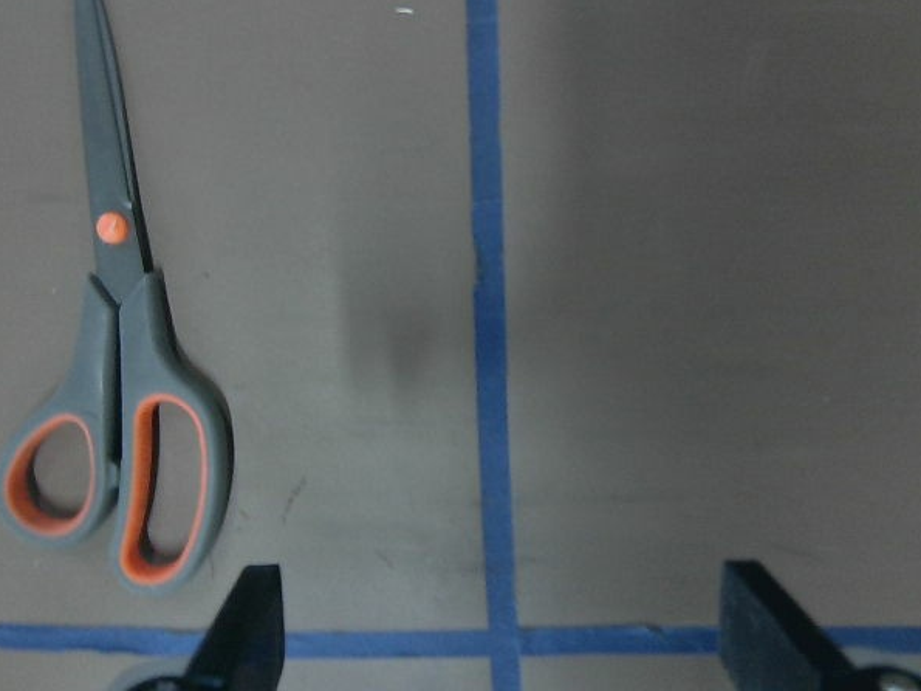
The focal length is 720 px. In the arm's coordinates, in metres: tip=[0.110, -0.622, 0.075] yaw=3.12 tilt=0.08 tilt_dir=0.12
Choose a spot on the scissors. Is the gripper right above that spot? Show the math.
Scissors: at (129, 369)
Going straight down, the gripper lands at: (496, 465)
Offset right in the image ≈ -0.123 m
Offset up in the image ≈ 0.033 m
Image right, in the arm's axes = (cos(yaw), sin(yaw)) = (cos(3.12), sin(3.12)) = (-1.000, 0.022)
Image up, in the arm's axes = (-sin(yaw), cos(yaw)) = (-0.022, -1.000)
Move = offset right × image right + offset up × image up = -0.123 × (-1.000, 0.022) + 0.033 × (-0.022, -1.000) = (0.122, -0.036) m
New position = tip + move = (0.110, -0.622) + (0.122, -0.036) = (0.232, -0.658) m
Distance to move = √(0.122² + (-0.036)²) = 0.127 m
Lined up (within 0.02 m)? 0.127 ≥ 0.02, so no
